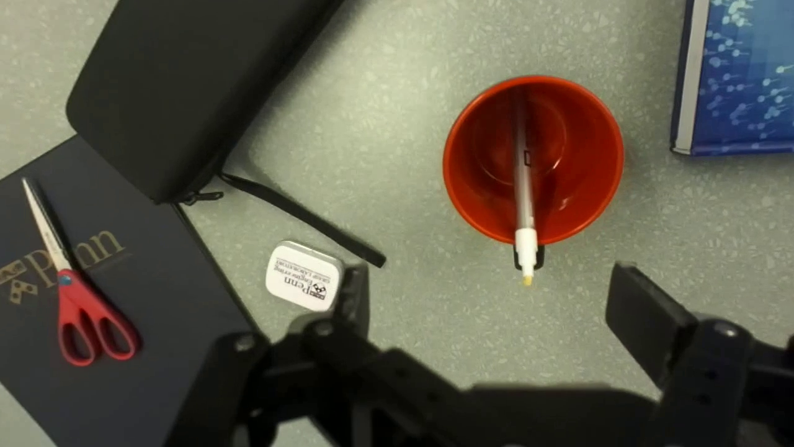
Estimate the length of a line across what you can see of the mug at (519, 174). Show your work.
Physical size ≈ 8.7 cm
Edge pixels: (469, 224), (597, 97)
Size in pixels = √((597 − 469)² + (224 − 97)²) = 180 px
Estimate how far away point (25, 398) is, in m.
0.450
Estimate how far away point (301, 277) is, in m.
0.363
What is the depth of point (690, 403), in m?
0.082
